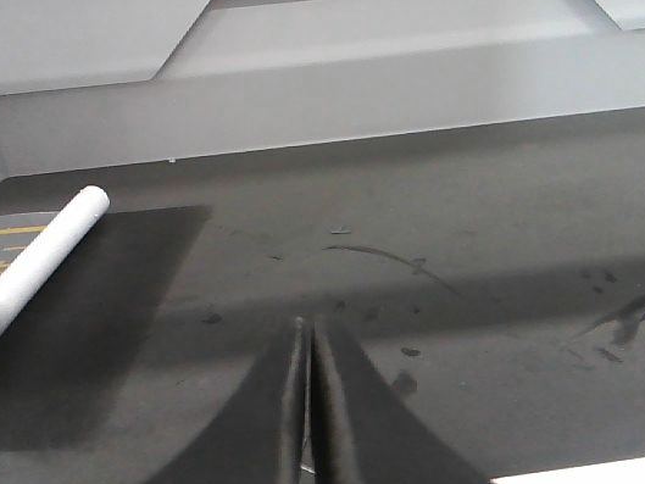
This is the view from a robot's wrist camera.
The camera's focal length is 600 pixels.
Input: Estimate depth: pixel <533, 233>. In cm, please.
Output: Somewhere near 59.0 cm.
Input: Is pixel <543, 74> more in the foreground than pixel <290, 288>? (yes/no)
Output: No.
Input: distance camera pixel <281, 244>
In cm, please.
Output: Pixel <281, 244> sits about 61.5 cm away.
